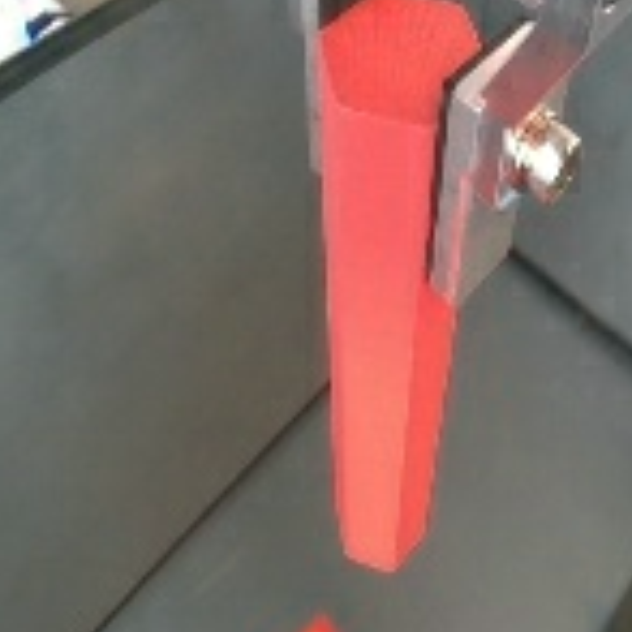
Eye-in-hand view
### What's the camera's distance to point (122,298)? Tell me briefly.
38.9 centimetres or so.

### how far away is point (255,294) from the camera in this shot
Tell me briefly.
Roughly 42.9 centimetres from the viewpoint.

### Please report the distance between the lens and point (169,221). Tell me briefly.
Its depth is about 40.3 centimetres.

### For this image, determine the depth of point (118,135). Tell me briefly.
Roughly 38.9 centimetres from the viewpoint.

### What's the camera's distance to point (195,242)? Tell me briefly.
I'd estimate 41.0 centimetres.

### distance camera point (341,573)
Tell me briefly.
39.6 centimetres, roughly.

